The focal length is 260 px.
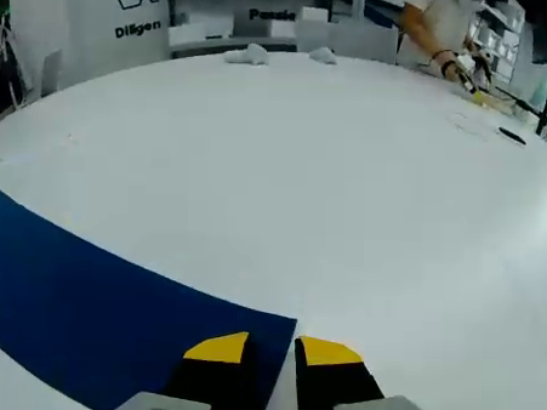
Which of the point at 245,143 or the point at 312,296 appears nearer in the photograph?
the point at 312,296

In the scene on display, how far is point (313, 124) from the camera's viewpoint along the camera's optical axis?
33.2 cm

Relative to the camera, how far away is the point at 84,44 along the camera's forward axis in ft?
5.230

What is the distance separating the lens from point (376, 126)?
348 mm

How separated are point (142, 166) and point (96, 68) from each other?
260.0 centimetres

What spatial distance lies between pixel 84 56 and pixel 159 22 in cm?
82.4

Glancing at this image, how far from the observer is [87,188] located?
219 millimetres

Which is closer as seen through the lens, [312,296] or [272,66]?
[312,296]

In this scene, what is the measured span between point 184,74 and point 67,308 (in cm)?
60.0

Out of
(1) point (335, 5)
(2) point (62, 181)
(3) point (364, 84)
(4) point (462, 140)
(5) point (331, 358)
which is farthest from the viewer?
(1) point (335, 5)

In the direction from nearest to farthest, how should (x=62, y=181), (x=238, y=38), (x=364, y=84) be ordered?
(x=62, y=181), (x=364, y=84), (x=238, y=38)

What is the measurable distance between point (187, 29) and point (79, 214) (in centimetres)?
193.1

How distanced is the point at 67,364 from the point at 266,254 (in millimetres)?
155

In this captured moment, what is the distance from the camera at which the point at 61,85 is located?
4.656ft

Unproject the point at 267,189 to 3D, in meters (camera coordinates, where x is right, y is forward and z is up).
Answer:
(-0.005, 0.223, 0.013)

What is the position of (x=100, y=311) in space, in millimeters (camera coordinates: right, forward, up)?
(-110, 125, -66)

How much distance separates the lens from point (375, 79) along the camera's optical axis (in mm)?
615

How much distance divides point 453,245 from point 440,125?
0.334 m

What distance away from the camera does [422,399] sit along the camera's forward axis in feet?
0.312

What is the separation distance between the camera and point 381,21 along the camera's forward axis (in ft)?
7.119

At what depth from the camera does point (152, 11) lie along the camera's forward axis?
1667 mm

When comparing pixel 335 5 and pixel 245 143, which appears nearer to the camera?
pixel 245 143

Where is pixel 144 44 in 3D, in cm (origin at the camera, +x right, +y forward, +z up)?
(-119.4, 186.4, 155.9)
